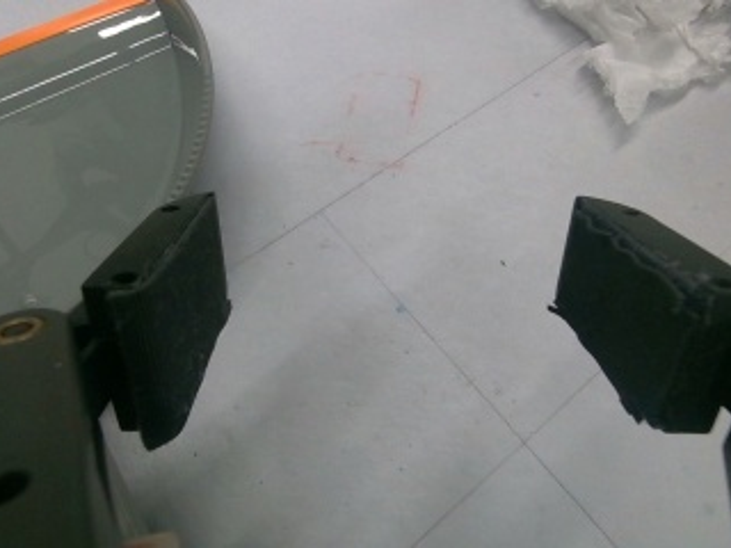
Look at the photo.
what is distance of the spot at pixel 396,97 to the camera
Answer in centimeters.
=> approx. 18.6 cm
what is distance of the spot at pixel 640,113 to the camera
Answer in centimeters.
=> approx. 18.0 cm
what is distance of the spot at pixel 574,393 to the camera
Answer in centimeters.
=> approx. 13.9 cm
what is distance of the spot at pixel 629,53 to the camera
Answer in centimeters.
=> approx. 19.6 cm
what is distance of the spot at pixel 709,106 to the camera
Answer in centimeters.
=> approx. 18.4 cm
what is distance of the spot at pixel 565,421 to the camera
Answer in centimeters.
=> approx. 13.6 cm
